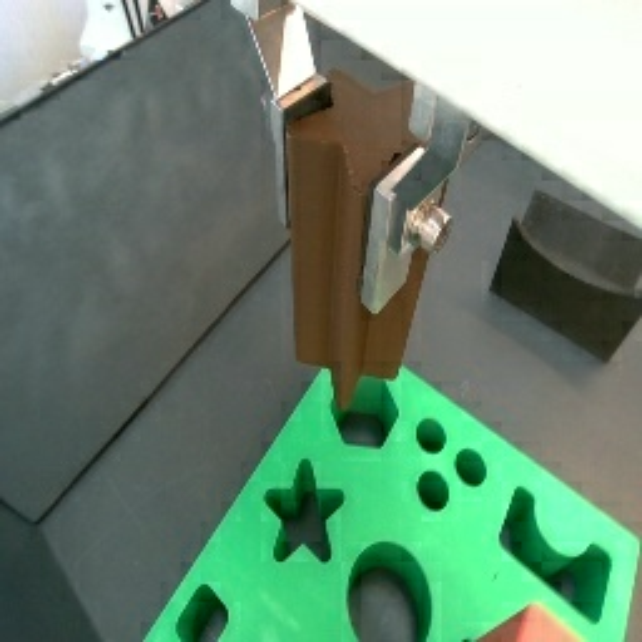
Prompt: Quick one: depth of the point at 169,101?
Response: 39.3 centimetres

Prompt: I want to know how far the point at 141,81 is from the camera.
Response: 38.0 centimetres

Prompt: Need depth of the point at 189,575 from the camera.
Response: 25.6 centimetres

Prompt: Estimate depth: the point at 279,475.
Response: 28.6 centimetres

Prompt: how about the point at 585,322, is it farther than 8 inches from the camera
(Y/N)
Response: Y

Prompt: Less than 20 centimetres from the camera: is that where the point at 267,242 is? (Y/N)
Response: N

